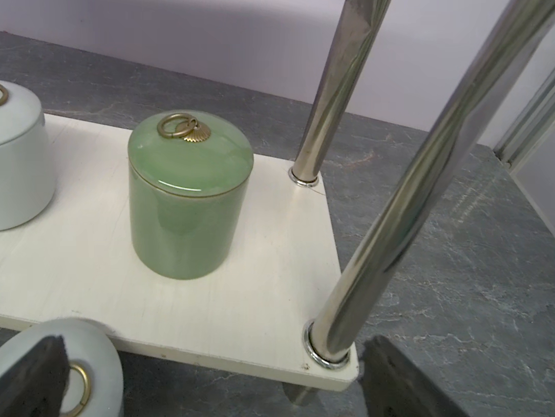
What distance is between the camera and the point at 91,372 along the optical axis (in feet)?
0.56

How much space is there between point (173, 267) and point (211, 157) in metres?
0.08

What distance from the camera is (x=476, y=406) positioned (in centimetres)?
33.4

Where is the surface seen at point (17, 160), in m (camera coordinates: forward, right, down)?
(0.195, -0.170, -0.028)

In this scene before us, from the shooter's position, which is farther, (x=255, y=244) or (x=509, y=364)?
(x=509, y=364)

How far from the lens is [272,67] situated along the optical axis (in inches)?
23.18

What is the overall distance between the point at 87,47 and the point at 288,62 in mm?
368

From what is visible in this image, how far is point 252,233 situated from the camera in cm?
29.5

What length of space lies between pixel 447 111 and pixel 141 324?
19.7 centimetres

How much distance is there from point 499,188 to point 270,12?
1.393 ft

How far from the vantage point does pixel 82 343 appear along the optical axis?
17.8 centimetres

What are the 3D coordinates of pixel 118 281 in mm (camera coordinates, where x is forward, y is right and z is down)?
(229, -111, 47)

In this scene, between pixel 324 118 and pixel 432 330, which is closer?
pixel 324 118

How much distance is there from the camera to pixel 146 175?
0.614ft

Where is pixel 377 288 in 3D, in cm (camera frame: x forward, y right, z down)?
(19.6, 4.8, 3.6)

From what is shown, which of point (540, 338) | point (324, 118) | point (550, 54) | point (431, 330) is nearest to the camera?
point (324, 118)

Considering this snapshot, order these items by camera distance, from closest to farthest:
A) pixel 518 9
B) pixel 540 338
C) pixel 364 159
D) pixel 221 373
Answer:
pixel 518 9, pixel 221 373, pixel 540 338, pixel 364 159

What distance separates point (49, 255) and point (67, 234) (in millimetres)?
20

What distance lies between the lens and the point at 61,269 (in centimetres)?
22.1

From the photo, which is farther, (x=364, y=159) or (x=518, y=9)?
(x=364, y=159)

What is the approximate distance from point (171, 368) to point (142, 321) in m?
0.07

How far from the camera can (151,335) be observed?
8.45 inches

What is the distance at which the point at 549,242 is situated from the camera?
0.52 m
